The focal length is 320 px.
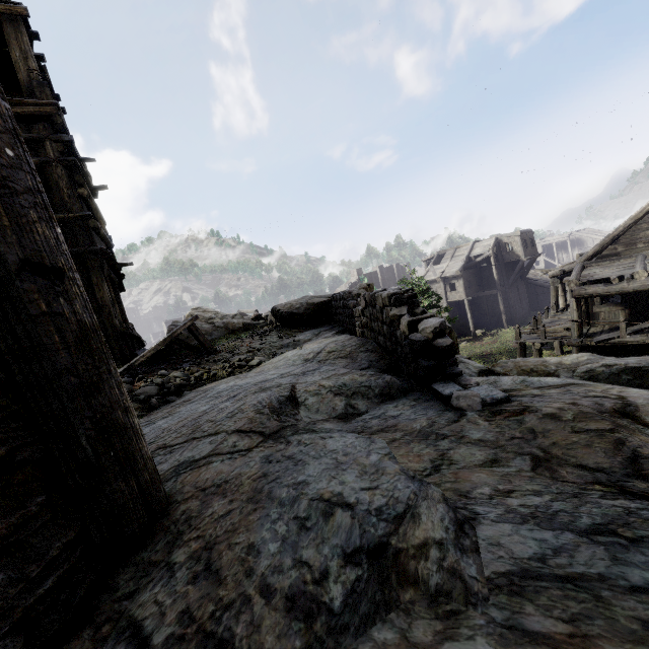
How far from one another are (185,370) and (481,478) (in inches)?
208

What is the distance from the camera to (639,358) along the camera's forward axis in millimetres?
9742

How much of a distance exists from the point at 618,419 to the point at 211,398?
3271mm

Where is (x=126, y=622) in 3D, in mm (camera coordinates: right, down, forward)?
(-585, 878, 958)

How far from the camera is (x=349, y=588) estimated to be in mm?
887

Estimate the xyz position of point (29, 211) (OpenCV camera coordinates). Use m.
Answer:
(-1.08, -0.42, 1.19)

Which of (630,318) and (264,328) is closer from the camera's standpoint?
(264,328)

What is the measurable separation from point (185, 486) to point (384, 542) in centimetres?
107

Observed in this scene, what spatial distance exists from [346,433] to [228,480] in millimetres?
700

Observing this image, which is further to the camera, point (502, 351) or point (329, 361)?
point (502, 351)

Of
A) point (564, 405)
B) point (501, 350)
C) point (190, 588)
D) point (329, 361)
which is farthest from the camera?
point (501, 350)

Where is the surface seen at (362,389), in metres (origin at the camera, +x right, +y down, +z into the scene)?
(0.30, 0.51, 2.54)

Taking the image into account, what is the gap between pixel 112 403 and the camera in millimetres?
1312

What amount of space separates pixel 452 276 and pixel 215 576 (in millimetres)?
38012

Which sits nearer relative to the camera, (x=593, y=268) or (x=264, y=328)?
(x=264, y=328)

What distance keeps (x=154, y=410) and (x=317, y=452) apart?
10.1 ft

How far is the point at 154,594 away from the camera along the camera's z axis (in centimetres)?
101

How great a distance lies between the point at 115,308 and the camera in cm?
847

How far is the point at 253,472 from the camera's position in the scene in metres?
1.58

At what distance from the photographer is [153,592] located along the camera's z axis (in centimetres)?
102

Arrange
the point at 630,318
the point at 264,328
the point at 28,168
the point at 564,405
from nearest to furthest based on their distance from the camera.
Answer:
the point at 28,168 < the point at 564,405 < the point at 264,328 < the point at 630,318

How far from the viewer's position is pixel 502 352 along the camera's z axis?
25.5 m

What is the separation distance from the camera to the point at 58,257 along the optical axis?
1.26 metres
